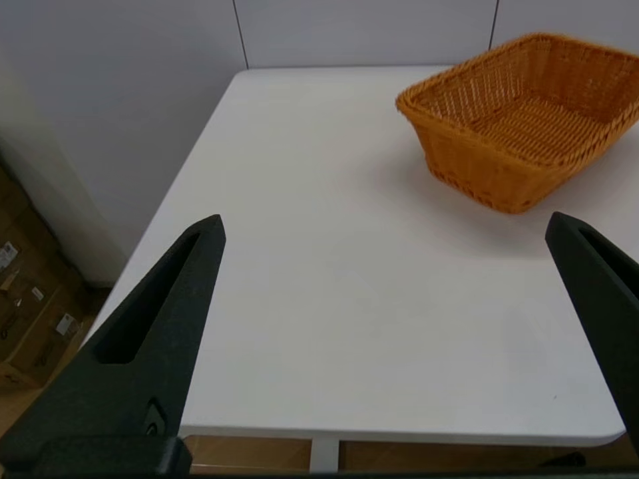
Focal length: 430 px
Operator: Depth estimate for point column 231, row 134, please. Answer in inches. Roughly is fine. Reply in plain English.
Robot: Seen from the camera, point column 231, row 134 lies at a depth of 23 inches.
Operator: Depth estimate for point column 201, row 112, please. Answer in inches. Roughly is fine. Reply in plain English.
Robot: Seen from the camera, point column 201, row 112 lies at a depth of 33 inches.
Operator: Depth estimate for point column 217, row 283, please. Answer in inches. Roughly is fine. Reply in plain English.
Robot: Seen from the camera, point column 217, row 283 lies at a depth of 16 inches.
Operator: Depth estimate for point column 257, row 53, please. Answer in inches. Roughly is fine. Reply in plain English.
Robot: Seen from the camera, point column 257, row 53 lies at a depth of 29 inches.
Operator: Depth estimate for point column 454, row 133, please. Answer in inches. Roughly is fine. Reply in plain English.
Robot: Seen from the camera, point column 454, row 133 lies at a depth of 16 inches.
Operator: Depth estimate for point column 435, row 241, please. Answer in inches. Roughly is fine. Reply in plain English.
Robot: Seen from the camera, point column 435, row 241 lies at a depth of 16 inches.
